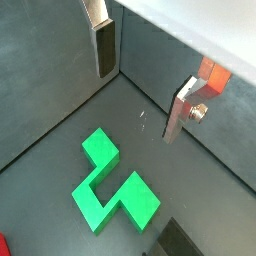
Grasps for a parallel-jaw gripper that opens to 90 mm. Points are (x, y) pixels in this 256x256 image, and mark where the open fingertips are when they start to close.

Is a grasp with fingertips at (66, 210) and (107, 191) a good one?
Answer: Yes

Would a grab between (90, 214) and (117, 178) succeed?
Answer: No

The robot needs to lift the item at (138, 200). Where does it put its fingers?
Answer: [[79, 222], [102, 196]]

